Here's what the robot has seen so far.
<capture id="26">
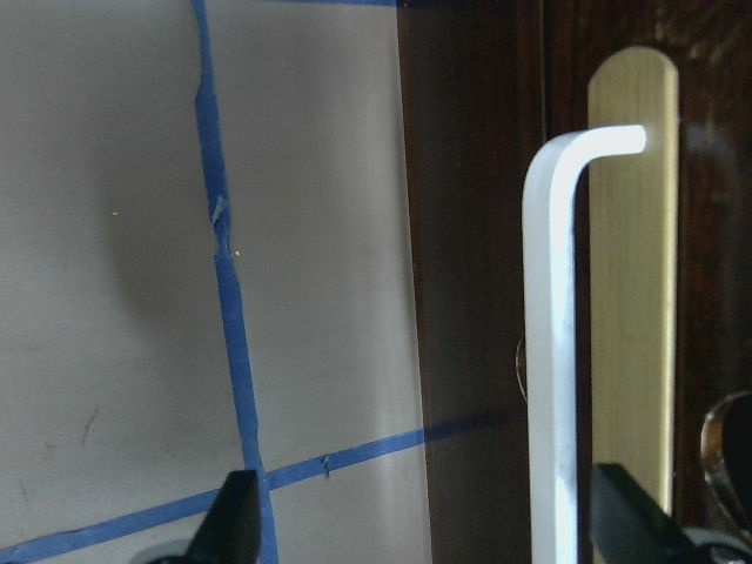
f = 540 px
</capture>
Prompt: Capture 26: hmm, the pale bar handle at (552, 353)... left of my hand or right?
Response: right

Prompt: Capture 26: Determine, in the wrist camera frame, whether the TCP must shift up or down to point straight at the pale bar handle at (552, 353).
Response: up

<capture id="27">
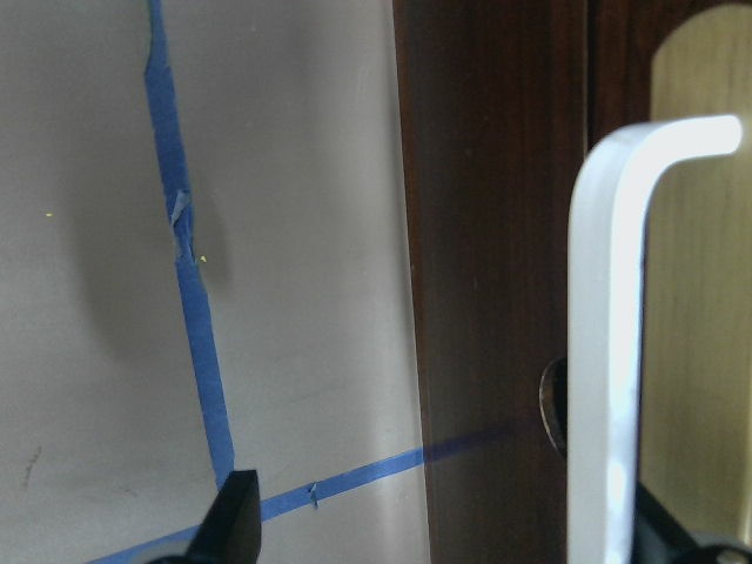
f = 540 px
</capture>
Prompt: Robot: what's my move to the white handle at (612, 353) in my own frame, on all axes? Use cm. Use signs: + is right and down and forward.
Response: (+3.6, -4.8, -4.2)

